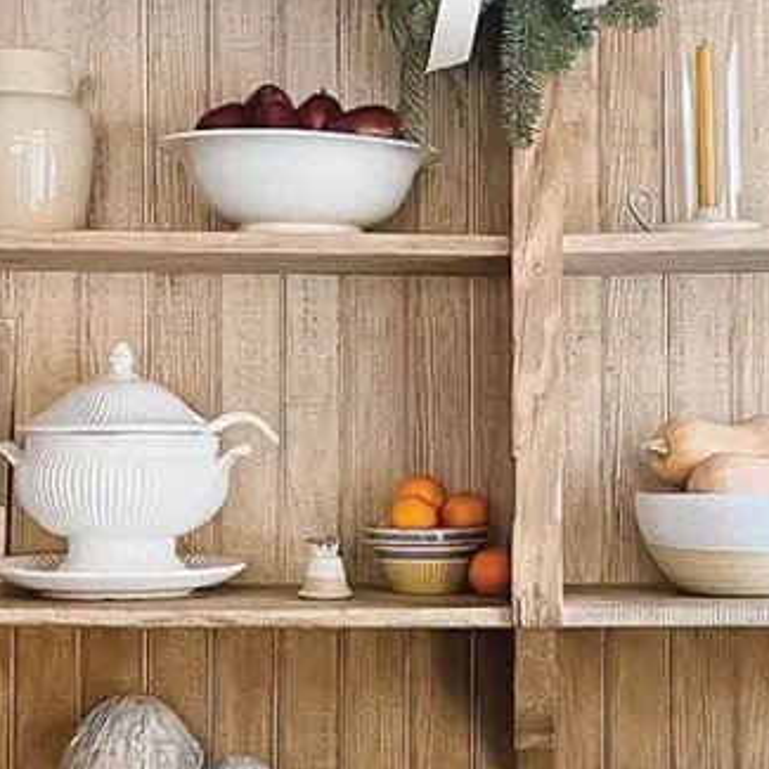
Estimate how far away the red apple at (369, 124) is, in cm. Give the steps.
Endpoints: (333, 122), (406, 130)
Actual span ≈ 8.1 cm
Span in pixels = √((406 − 333)² + (130 − 122)²) = 73 px
Focal length ≈ 1830 px
Depth = focal length × actual span ÷ span in pixels = 1830 × 8.1 ÷ 73 = 203.1 cm
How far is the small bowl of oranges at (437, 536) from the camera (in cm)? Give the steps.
Endpoints: (369, 552), (506, 552)
Actual span ≈ 15.2 cm
Span in pixels = 506 − 369 = 137 px
Depth = focal length × actual span ÷ span in pixels = 1830 × 15.2 ÷ 137 = 203.0 cm
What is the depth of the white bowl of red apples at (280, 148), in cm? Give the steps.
Endpoints: (166, 148), (426, 153)
Actual span ≈ 27.9 cm
Span in pixels = √((426 − 166)² + (153 − 148)²) = 260 px
Depth = focal length × actual span ÷ span in pixels = 1830 × 27.9 ÷ 260 = 196.4 cm
